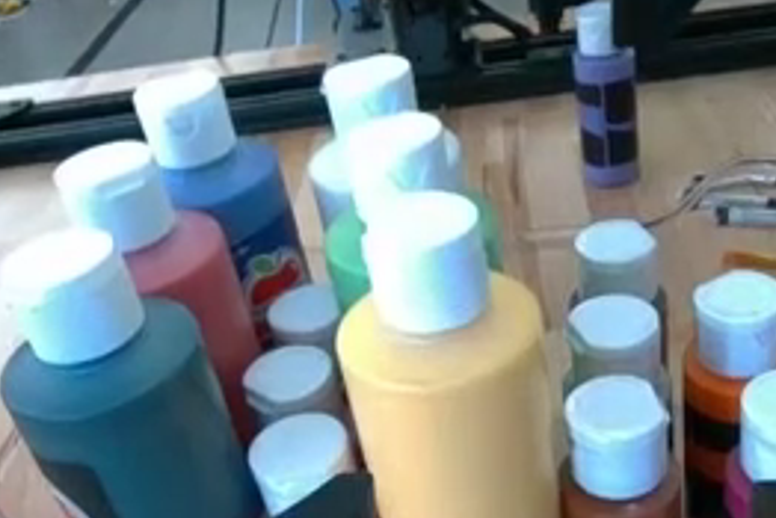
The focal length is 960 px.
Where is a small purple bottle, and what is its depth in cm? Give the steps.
Location: (602, 63)
Edge pixels: (602, 1), (608, 184)
Apparent size = √((608 − 602)² + (184 − 1)²) = 183 px
Real size ≈ 10.2 cm
Depth = focal length × real size ÷ apparent size = 960 × 10.2 ÷ 183 = 53.5 cm
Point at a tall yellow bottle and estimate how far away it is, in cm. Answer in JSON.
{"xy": [439, 338], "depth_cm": 21.5}
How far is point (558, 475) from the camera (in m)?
0.262
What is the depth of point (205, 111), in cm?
30.1
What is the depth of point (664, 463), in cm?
25.3
